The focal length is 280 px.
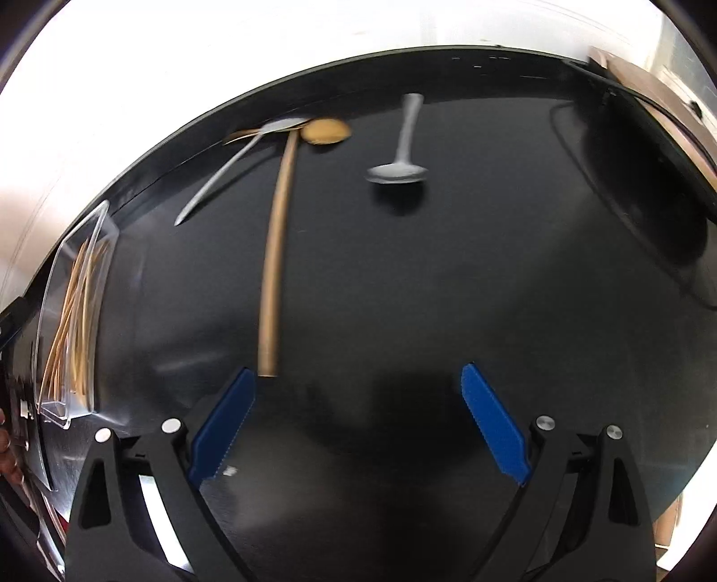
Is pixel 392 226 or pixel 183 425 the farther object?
pixel 392 226

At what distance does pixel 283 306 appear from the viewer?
17.2 cm

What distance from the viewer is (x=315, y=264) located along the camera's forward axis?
0.179 meters

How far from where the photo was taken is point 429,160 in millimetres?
197

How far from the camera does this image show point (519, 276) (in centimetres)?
14.9

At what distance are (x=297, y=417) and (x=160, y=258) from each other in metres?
0.206

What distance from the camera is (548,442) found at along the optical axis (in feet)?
0.200

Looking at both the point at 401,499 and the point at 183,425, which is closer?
the point at 183,425

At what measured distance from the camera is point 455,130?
0.675 feet

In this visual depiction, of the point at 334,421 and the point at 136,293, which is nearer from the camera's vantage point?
the point at 334,421

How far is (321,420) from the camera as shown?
14.2 centimetres

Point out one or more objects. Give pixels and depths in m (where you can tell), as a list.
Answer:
- wooden spoon (273, 268): 0.180 m
- tray (96, 223)
- metal spoon (400, 151): 0.204 m
- brown board (649, 90)

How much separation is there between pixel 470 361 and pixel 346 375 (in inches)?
2.72

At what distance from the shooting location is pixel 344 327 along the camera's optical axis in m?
0.160

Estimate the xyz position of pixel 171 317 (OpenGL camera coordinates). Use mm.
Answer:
(-154, -20, -188)

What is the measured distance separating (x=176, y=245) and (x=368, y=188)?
186 millimetres

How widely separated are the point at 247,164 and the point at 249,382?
22.4cm

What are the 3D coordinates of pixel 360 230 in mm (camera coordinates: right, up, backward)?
(0, 42, -183)
